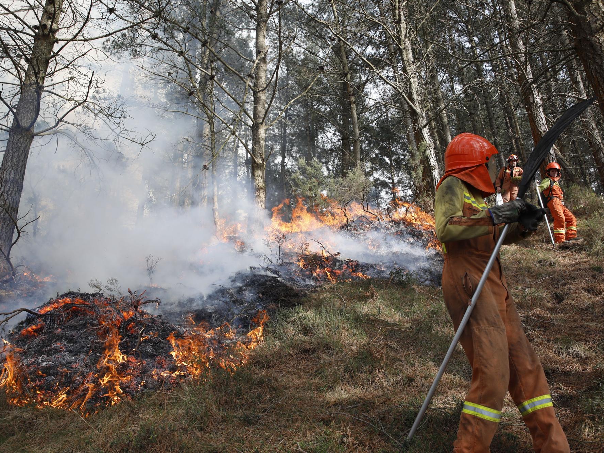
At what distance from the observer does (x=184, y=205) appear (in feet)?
66.8

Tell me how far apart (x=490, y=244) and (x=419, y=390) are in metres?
1.88

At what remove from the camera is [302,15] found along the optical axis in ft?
46.4

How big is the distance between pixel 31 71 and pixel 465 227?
8130mm

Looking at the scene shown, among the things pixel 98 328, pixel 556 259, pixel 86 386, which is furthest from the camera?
pixel 556 259

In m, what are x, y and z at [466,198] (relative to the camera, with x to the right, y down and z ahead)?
(1.15, -0.19, 2.51)

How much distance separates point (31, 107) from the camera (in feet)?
22.7

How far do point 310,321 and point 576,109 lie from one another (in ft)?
13.3

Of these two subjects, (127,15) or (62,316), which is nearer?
(62,316)

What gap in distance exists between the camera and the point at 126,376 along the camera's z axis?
4.07m

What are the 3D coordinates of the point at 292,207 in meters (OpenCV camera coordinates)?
(-0.47, -1.01, 18.94)

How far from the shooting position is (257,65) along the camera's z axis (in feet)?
33.8

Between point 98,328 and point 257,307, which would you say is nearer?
point 98,328

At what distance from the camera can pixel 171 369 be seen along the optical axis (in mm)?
4313

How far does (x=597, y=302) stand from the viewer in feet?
16.5

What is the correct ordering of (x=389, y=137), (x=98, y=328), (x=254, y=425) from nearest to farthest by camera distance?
(x=254, y=425), (x=98, y=328), (x=389, y=137)

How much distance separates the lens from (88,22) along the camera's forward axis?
28.5 feet

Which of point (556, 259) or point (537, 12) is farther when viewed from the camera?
point (556, 259)

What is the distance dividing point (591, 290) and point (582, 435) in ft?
12.5

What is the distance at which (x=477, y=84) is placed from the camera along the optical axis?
1008cm

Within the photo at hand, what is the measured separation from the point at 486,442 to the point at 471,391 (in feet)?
0.90

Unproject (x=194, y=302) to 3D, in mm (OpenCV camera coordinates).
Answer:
(-1871, 1339, 6453)

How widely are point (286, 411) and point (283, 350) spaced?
1359 mm
